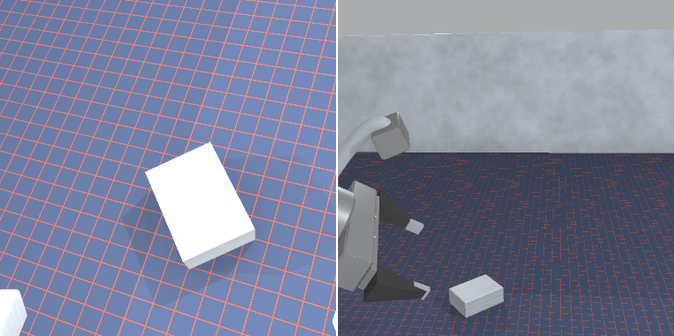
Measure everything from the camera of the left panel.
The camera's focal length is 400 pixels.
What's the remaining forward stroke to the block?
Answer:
~64 millimeters
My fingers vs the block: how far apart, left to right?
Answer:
8 millimeters to the right
